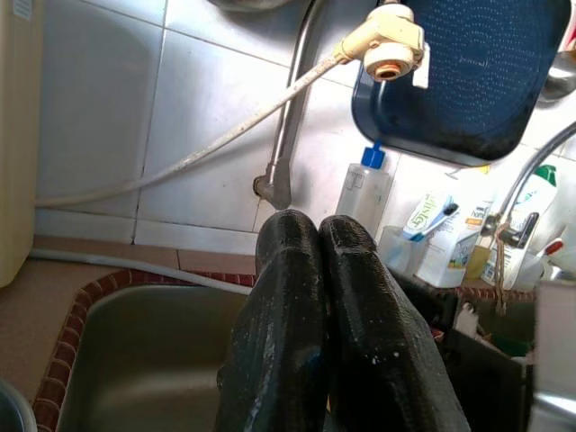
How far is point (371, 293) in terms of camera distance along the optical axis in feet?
0.209

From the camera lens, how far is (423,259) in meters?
0.630

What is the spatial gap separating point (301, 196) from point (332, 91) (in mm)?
163

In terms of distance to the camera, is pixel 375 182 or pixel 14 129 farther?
pixel 375 182

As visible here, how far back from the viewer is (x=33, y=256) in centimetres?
38.9

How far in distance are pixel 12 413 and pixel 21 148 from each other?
20.5 cm

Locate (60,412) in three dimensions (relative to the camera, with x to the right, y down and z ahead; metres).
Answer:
(-0.156, 0.134, 0.245)

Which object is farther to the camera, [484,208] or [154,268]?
[484,208]

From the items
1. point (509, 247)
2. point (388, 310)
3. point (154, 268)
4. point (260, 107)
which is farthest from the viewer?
point (509, 247)

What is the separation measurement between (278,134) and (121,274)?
263 millimetres

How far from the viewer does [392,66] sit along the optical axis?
0.322 meters

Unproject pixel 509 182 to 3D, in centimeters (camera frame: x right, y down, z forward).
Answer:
(41.3, -6.5, 67.1)

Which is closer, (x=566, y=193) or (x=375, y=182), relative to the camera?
(x=375, y=182)

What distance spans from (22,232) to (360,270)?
371mm

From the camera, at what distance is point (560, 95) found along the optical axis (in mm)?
611

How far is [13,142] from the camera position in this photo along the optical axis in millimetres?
279

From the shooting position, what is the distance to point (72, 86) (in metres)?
0.408

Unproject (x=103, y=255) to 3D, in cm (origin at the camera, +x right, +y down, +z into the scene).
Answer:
(-22.8, 4.7, 43.9)

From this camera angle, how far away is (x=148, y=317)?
16.56 inches

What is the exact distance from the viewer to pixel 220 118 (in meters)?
0.480

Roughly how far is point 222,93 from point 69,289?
0.293 meters

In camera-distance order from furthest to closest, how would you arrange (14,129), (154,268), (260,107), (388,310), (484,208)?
1. (484,208)
2. (260,107)
3. (154,268)
4. (14,129)
5. (388,310)

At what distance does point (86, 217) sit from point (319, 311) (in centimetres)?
47.2
